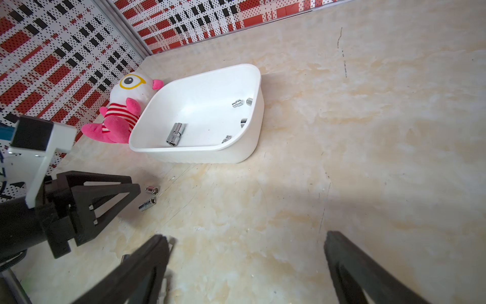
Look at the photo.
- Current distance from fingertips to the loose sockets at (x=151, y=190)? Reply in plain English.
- The loose sockets at (x=151, y=190) sits 10.8 in from the gripper's fingertips.
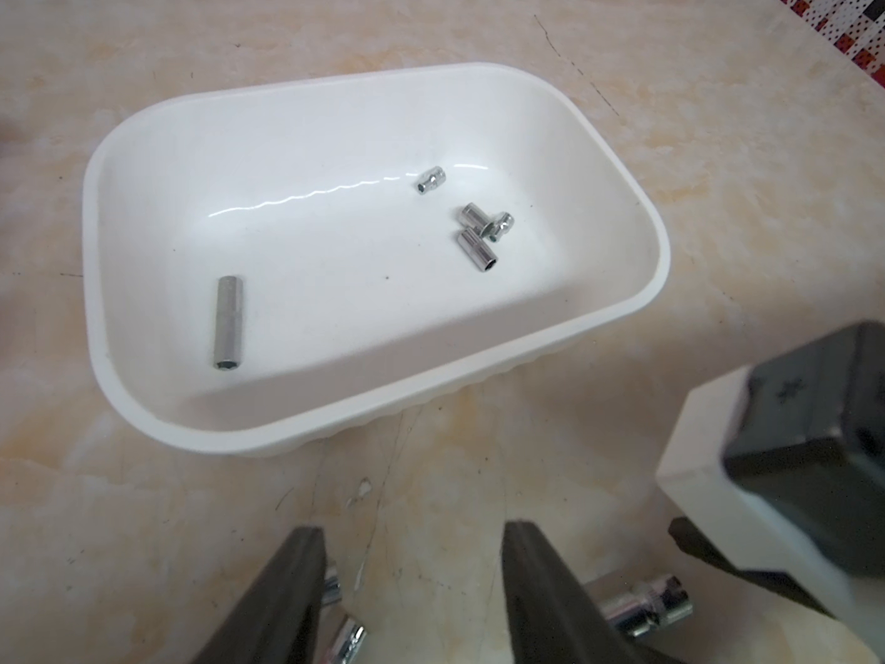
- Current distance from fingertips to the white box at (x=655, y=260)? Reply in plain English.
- The white box at (x=655, y=260) sits 6.6 in from the gripper's fingertips.
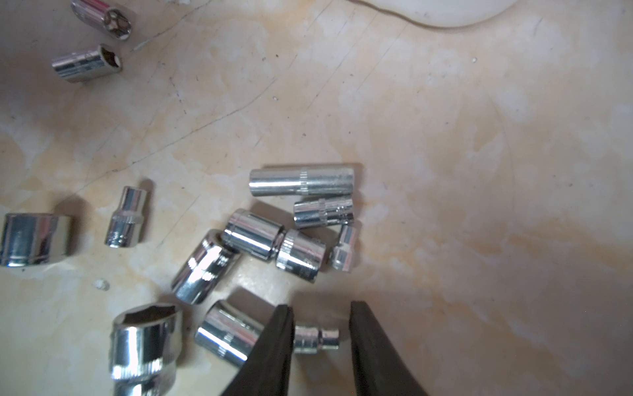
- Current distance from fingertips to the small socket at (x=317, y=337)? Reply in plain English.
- The small socket at (x=317, y=337) sits 0.3 in from the gripper's fingertips.
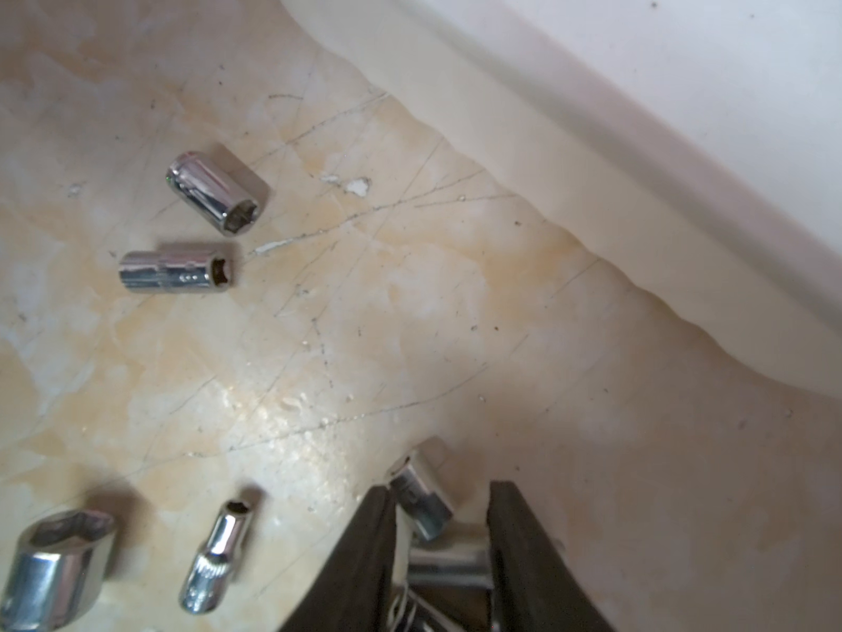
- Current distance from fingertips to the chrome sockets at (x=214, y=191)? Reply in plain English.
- The chrome sockets at (x=214, y=191) sits 4.1 in from the gripper's fingertips.
